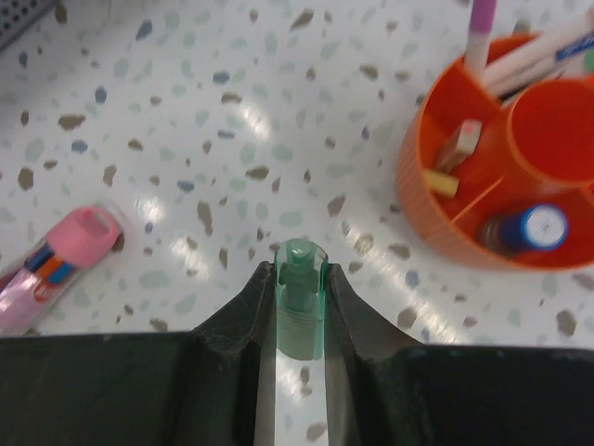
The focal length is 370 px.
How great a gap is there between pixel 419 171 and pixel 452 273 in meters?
0.126

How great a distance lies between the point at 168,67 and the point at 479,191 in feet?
0.944

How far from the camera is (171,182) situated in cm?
32.6

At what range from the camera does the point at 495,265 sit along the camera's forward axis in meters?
0.224

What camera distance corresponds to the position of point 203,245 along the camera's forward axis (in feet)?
1.048

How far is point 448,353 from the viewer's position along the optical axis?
1.30 inches

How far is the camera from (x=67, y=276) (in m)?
0.296

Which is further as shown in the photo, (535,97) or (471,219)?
(471,219)

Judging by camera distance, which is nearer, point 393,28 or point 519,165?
point 519,165

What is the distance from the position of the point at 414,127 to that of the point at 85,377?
0.232m

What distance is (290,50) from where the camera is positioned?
330mm

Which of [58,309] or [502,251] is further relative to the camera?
[58,309]

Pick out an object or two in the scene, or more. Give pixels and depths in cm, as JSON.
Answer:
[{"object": "stubby translucent green-capped marker", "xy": [302, 307], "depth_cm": 13.4}, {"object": "caddy", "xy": [423, 208], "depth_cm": 23.4}]

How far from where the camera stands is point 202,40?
33.6cm

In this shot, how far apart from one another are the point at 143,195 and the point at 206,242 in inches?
2.86

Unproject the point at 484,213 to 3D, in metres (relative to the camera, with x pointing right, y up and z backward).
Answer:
(0.129, 0.011, -0.259)

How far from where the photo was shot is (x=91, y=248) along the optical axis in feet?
0.952

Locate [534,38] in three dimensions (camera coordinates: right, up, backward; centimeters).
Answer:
(14.6, 12.0, -22.8)
